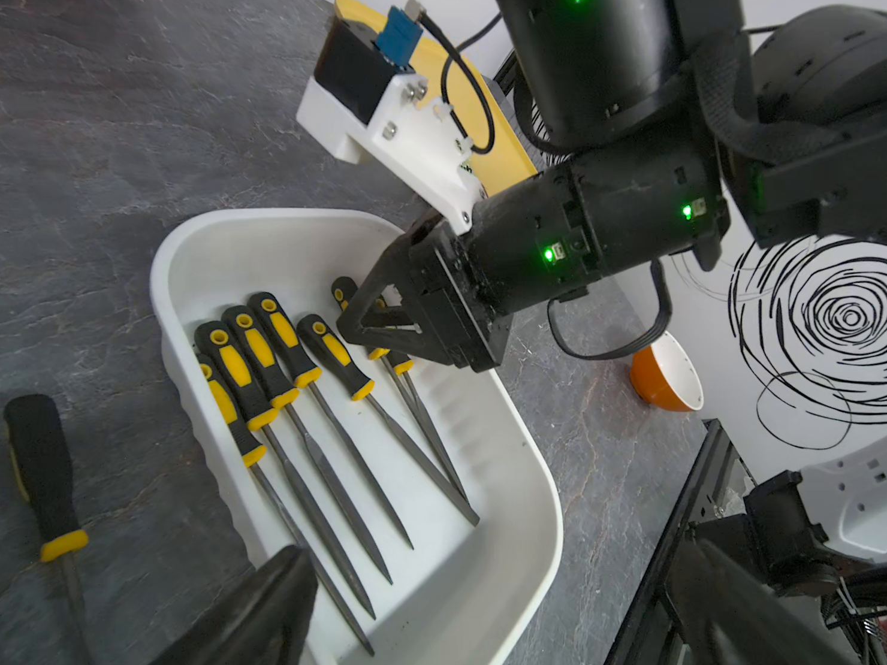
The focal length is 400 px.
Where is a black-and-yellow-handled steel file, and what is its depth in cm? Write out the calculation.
Position in the image: (216, 342)
Endpoints: (204, 323), (265, 426)
Apparent size = √((265 − 204)² + (426 − 323)²) = 120 px
Real size ≈ 6.2 cm
Distance = focal length × real size ÷ apparent size = 400 × 6.2 ÷ 120 = 20.7 cm
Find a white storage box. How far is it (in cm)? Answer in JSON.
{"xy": [459, 602], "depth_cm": 24.1}
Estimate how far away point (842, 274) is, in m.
0.582
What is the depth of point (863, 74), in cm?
12.2
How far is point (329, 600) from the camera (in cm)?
20.9
